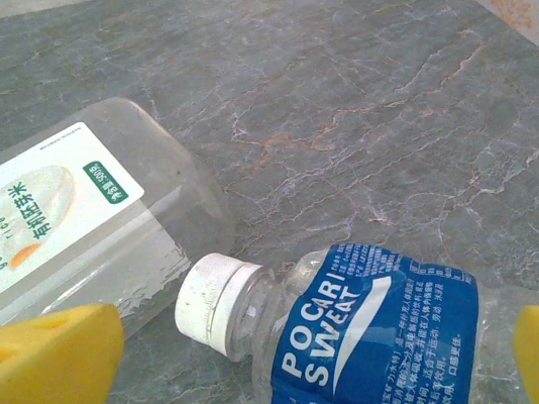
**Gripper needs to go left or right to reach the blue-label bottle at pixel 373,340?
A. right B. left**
A.

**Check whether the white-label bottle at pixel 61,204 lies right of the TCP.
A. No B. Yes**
A.

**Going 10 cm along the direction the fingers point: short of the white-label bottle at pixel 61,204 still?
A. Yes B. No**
B.

